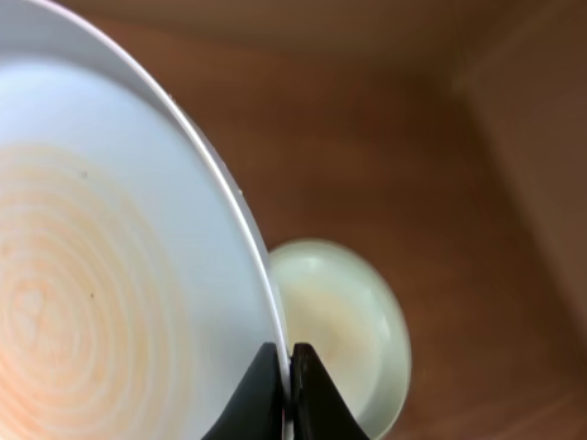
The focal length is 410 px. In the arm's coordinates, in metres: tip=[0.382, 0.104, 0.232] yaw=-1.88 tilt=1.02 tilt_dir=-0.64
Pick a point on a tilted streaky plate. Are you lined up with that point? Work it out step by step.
Tilted streaky plate: pixel (51, 276)
Where the gripper would land, going straight down: (125, 412)
Error right in the picture ≈ -0.056 m
Error up in the picture ≈ 0.029 m
Picture right, in the arm's axes = (cos(yaw), sin(yaw)) = (cos(-1.88), sin(-1.88)) = (-0.304, -0.953)
Picture up, in the arm's axes = (-sin(yaw), cos(yaw)) = (0.953, -0.304)
Move = error right × picture right + error up × picture up = -0.056 × (-0.304, -0.953) + 0.029 × (0.953, -0.304) = (0.045, 0.045) m
Target = tip + move = (0.382, 0.104) + (0.045, 0.045) = (0.427, 0.149) m
Length of the move = √(0.045² + 0.045²) = 0.064 m
Lined up (within 0.02 m)? 0.064 ≥ 0.02, so no
